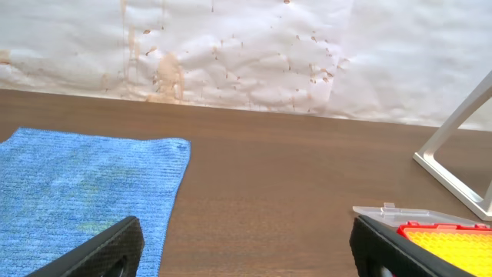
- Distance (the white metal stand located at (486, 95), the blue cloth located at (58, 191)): 62cm
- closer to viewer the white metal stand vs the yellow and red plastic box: the yellow and red plastic box
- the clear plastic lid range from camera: 35cm
